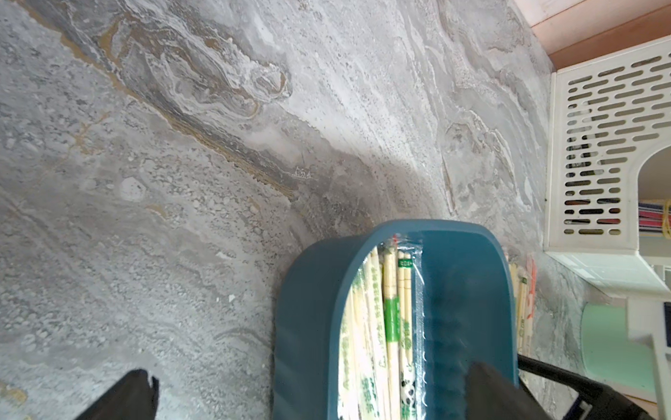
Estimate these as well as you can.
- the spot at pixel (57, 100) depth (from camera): 5 in
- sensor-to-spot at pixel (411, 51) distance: 11 in
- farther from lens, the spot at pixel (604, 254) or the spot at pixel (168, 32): the spot at pixel (604, 254)
